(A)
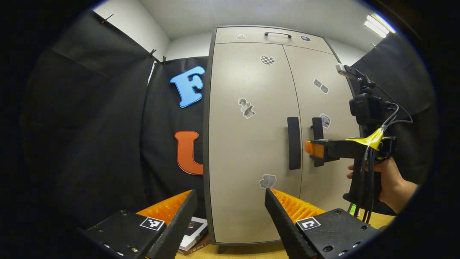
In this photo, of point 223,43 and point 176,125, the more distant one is point 176,125.
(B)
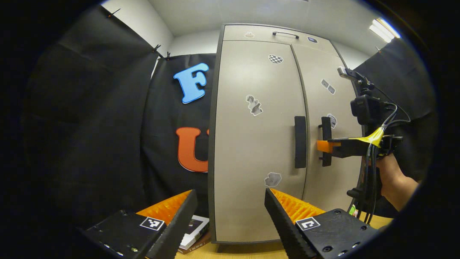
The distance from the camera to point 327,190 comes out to thirty centimetres.
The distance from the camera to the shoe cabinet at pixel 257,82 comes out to thirty-seven centimetres.
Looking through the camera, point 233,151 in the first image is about thirty-four centimetres away.
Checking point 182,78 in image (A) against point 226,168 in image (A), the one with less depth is point 226,168 in image (A).
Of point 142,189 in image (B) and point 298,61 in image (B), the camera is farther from point 142,189 in image (B).
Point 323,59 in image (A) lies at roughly thirty-seven centimetres from the camera.
